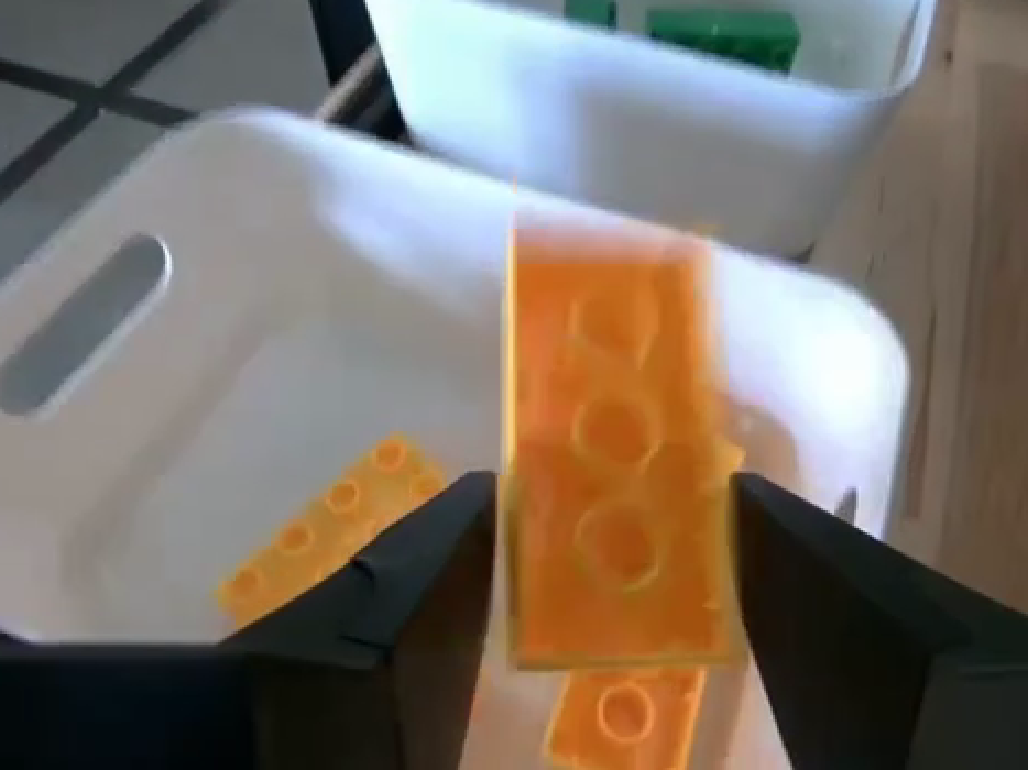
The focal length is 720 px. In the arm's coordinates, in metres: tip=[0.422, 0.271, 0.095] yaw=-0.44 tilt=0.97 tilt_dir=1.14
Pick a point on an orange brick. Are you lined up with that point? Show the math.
Orange brick: pixel (615, 478)
Where the gripper would land if lowered straight down: (623, 509)
Gap right in the image ≈ -0.002 m
Gap up in the image ≈ 0.001 m
Image right, in the arm's axes = (cos(yaw), sin(yaw)) = (cos(-0.44), sin(-0.44)) = (0.905, -0.426)
Image up, in the arm's axes = (-sin(yaw), cos(yaw)) = (0.426, 0.905)
Move = gap right · image right + gap up · image up = -0.002 · (0.905, -0.426) + 0.001 · (0.426, 0.905) = (-0.001, 0.002) m
Target = tip + move = (0.422, 0.271) + (-0.001, 0.002) = (0.421, 0.273) m
Length of the move = √((-0.001)² + 0.002²) = 0.002 m
Lined up (within 0.02 m)? 0.002 < 0.02, so yes
